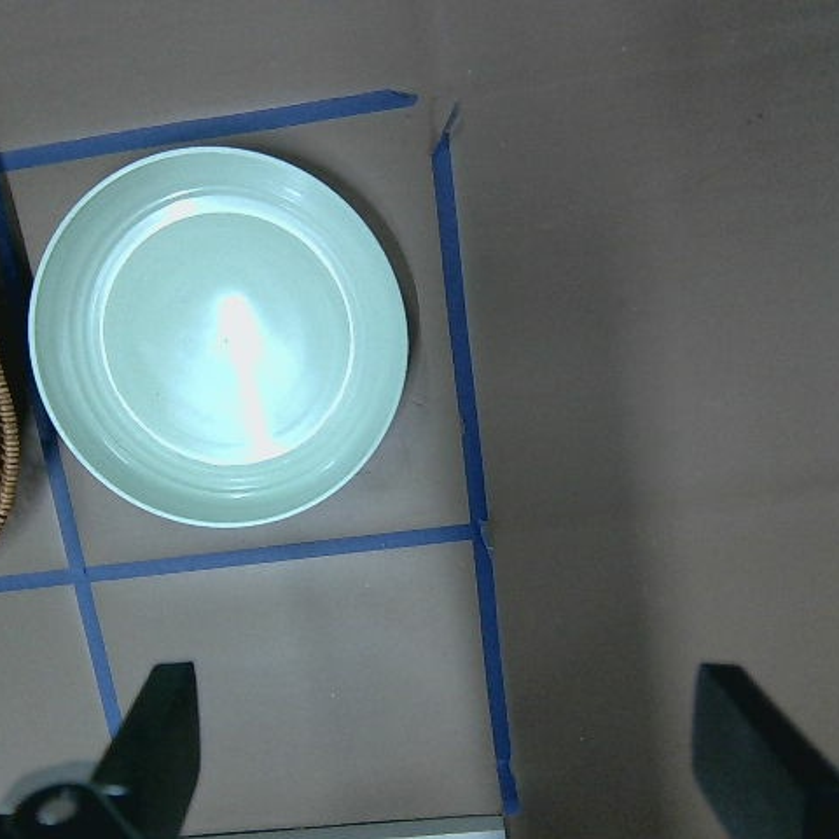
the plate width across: 196 mm
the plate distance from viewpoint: 435 mm
